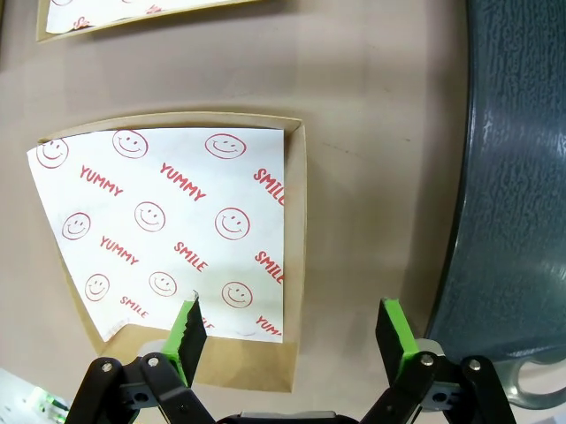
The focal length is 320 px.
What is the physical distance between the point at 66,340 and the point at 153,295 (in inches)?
4.91

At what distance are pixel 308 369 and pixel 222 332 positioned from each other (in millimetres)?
62

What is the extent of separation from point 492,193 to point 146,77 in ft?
0.597

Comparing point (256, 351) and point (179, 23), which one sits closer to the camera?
point (179, 23)

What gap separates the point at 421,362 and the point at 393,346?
0.062 feet

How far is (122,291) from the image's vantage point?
180 millimetres

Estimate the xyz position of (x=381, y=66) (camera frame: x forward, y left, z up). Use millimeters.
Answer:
(128, -44, 69)

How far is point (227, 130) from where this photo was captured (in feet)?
0.427

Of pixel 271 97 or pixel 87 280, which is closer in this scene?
pixel 271 97

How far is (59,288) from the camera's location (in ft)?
0.640

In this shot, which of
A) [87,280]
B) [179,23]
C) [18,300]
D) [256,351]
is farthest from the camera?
[18,300]

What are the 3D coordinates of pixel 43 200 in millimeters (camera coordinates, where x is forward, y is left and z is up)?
(126, 118, 9)

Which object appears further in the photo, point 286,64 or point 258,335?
point 258,335

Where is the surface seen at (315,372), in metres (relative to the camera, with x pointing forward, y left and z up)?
(0.196, -0.021, -0.102)

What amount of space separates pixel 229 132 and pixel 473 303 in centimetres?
16.2

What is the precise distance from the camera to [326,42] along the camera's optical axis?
12.7 cm

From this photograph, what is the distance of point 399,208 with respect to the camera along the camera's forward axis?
15.1 centimetres

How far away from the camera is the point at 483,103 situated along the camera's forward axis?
12.2 centimetres

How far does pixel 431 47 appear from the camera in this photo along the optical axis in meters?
0.122

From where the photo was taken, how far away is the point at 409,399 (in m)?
0.072

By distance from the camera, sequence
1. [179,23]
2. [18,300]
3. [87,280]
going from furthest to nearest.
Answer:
[18,300] > [87,280] > [179,23]

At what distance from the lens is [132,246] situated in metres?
0.168

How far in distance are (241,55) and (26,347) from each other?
34.0cm
